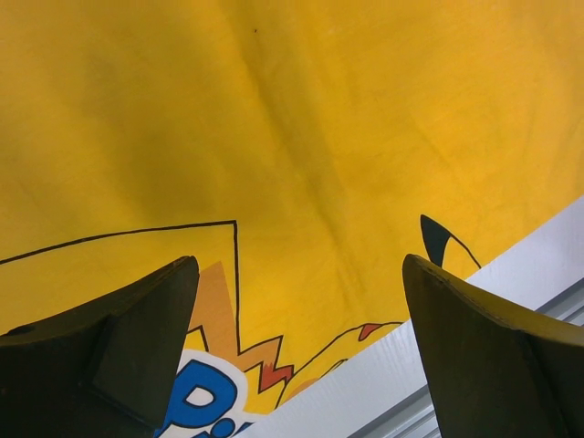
**How much distance separates the camera from the spot at [265, 20] (cm)? Return JSON.**
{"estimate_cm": 15.8}

**Depth difference? the spot at [249, 332] vs. the spot at [181, 148]. (Unit: cm) Return JSON.**
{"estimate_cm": 5.6}

**Report the depth value at the spot at [119, 408]. (Unit: cm) Return JSON.**
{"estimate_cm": 8.8}

**What's the spatial distance between the spot at [261, 343] and the spot at [249, 332] (cm)? Return JSON.**
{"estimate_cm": 1.4}

**Estimate, in the real 3D scene, the distance from the spot at [226, 302] to the spot at [119, 408]. (Unit: cm) Return JSON.**
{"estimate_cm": 11.8}

**In the actual world, the spot at [370, 165] is how far from the spot at [181, 148] (cm)? Return JSON.**
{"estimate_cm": 10.5}

